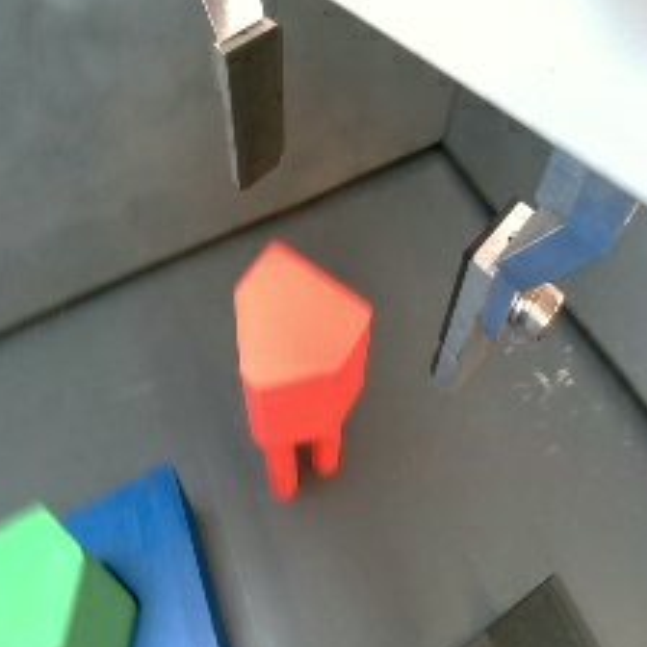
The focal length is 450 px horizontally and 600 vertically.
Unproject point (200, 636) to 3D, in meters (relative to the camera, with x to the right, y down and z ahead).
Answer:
(-0.048, 0.093, 0.173)

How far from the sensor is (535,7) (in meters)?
0.066

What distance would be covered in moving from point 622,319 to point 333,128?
0.725 ft

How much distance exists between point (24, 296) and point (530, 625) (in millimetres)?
327

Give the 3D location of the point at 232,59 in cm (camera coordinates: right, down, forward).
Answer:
(-2.7, -5.8, 13.4)

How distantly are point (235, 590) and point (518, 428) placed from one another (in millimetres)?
178

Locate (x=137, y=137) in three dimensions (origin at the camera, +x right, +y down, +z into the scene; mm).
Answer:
(-126, -94, 305)

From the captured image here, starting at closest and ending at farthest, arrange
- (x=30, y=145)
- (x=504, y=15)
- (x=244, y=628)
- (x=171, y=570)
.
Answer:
(x=504, y=15)
(x=171, y=570)
(x=244, y=628)
(x=30, y=145)

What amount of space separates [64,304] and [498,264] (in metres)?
0.299

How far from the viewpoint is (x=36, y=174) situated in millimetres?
287

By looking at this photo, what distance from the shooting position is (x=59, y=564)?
0.137 metres

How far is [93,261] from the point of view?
0.305m

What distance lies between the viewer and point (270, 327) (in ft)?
0.594

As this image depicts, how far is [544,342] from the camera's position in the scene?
0.997 ft

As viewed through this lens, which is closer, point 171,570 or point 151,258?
point 171,570

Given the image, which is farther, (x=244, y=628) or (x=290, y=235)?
(x=290, y=235)

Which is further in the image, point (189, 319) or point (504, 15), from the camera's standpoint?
point (189, 319)

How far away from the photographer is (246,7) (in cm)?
13.2

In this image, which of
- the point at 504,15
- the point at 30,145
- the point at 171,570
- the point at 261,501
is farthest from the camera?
the point at 30,145

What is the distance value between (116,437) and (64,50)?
0.613ft

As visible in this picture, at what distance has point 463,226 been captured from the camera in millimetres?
352

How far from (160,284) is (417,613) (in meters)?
0.230

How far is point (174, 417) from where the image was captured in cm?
27.2
